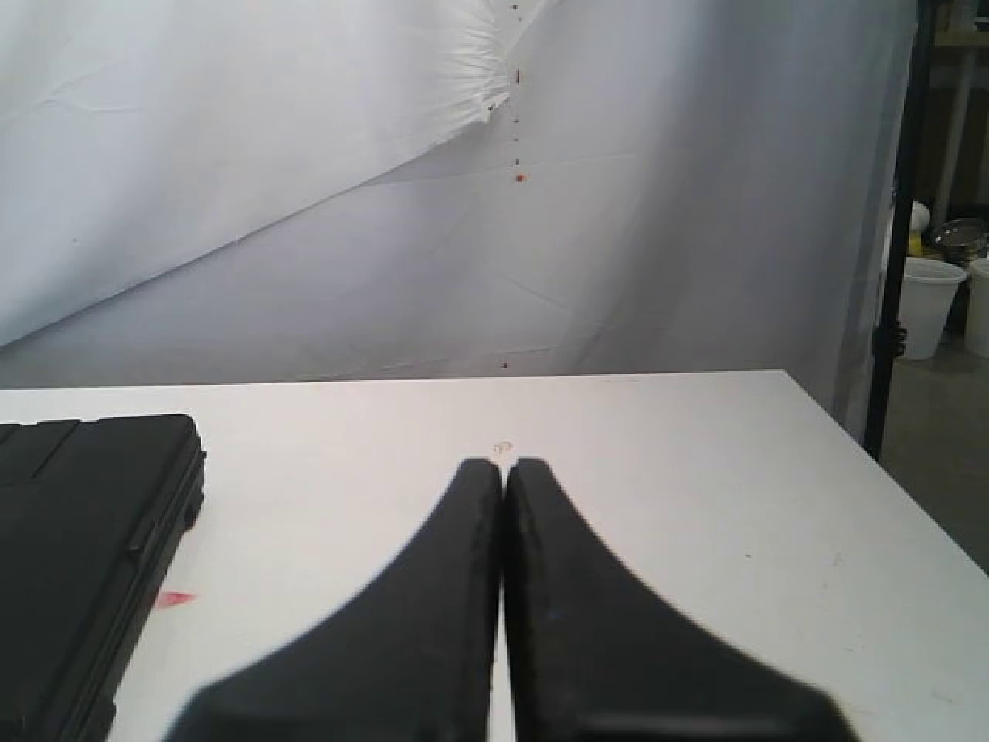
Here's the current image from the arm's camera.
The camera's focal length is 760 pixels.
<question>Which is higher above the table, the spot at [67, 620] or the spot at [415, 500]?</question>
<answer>The spot at [67, 620] is higher.</answer>
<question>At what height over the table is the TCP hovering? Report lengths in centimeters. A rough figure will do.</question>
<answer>The tips are 23 cm up.</answer>
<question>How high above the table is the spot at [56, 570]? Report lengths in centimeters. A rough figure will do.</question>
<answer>Its height is 6 cm.</answer>
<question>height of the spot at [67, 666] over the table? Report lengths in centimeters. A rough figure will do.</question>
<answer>It's 6 cm up.</answer>
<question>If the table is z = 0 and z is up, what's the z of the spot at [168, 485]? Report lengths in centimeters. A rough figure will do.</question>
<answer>It's 5 cm up.</answer>
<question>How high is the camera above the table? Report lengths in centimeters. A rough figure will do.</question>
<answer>The camera is at 31 cm.</answer>
